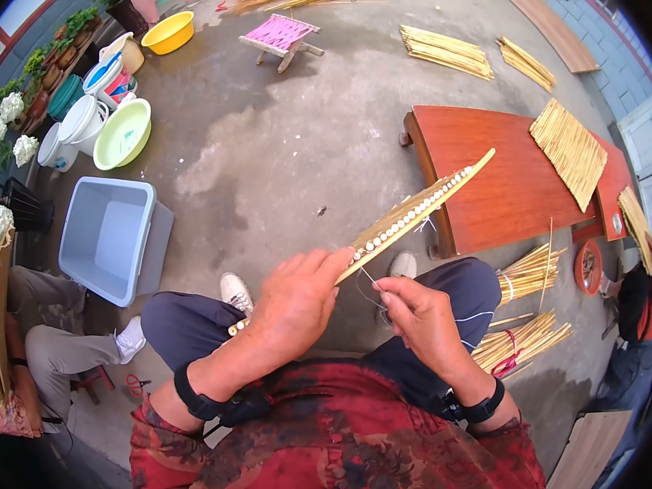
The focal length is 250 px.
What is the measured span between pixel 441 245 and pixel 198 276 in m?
0.77

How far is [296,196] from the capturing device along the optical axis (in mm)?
806

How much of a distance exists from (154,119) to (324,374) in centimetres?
123.1

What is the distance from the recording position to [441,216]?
633mm

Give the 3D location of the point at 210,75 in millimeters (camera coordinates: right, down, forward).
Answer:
(-521, -785, 872)

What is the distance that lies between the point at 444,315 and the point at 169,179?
0.99 m

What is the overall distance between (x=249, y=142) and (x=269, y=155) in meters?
0.10

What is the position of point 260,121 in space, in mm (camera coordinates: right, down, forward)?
(-245, -467, 847)

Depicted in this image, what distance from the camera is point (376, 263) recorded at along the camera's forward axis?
776 millimetres

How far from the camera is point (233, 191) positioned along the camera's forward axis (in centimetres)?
80.1

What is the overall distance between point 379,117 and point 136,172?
1036mm

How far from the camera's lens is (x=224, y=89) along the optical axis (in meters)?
0.85

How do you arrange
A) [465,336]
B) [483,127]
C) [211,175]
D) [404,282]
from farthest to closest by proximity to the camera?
[211,175]
[483,127]
[465,336]
[404,282]

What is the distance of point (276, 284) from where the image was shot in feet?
0.78

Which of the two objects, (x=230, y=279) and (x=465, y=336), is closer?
(x=465, y=336)

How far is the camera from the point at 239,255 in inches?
30.69

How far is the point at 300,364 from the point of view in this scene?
0.37 meters

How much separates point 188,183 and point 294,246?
1.562 feet

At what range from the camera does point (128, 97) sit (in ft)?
2.67

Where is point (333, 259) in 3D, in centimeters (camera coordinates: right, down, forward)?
(0.8, 1.5, 25.0)

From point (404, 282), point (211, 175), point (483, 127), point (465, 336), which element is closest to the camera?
point (404, 282)

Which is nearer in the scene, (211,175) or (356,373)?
(356,373)

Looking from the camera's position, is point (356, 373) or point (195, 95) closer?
point (356, 373)
